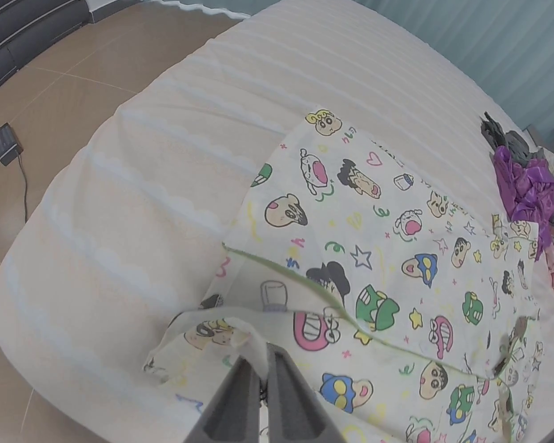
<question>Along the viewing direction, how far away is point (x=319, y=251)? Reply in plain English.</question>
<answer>The distance between the lens and point (x=319, y=251) is 21.3 centimetres.</answer>
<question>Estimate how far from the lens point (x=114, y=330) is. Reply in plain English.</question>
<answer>Point (x=114, y=330) lies at roughly 14.2 centimetres from the camera.</answer>
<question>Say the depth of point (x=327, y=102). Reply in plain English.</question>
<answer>The range from the camera to point (x=327, y=102) is 32.5 centimetres.</answer>
